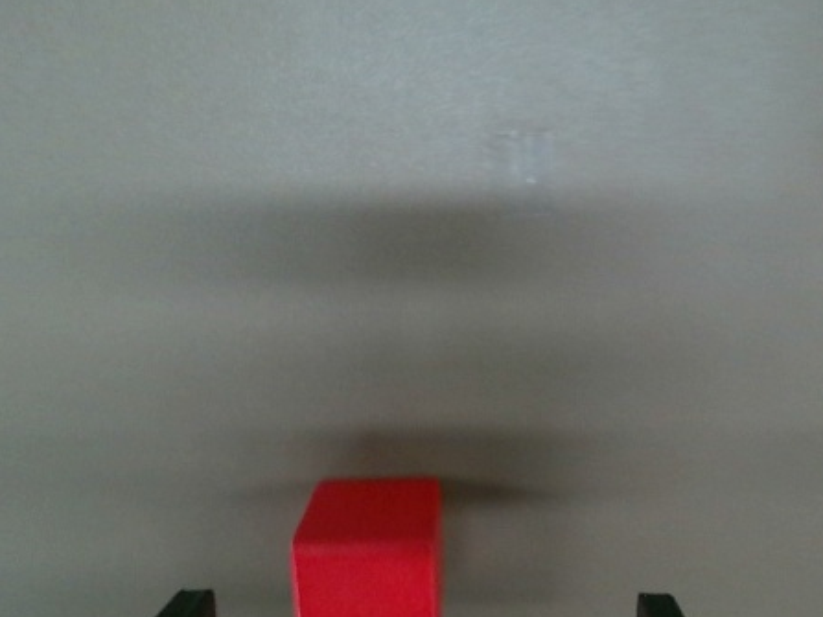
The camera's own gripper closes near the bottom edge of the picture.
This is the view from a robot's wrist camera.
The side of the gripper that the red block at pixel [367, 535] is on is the left.
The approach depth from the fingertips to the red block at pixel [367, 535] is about 81mm.
